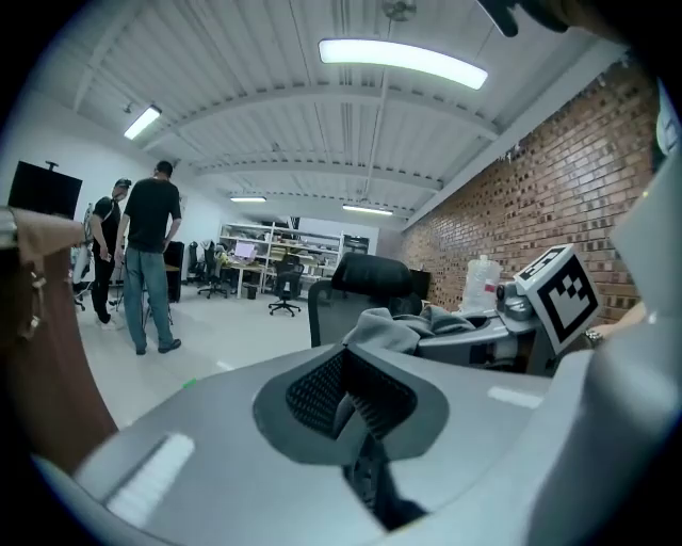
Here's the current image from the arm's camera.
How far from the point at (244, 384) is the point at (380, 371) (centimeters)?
6.3 cm
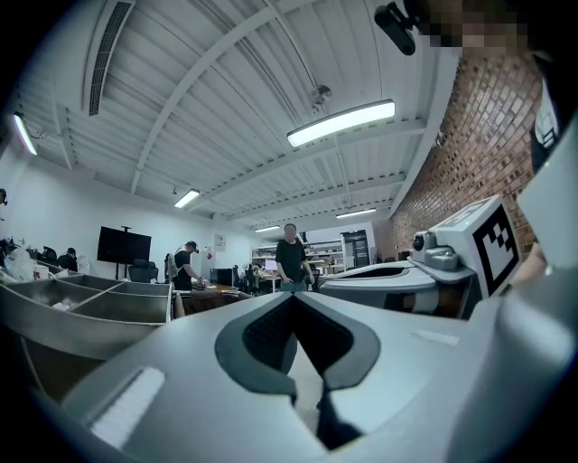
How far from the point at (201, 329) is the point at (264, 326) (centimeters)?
3.5 cm
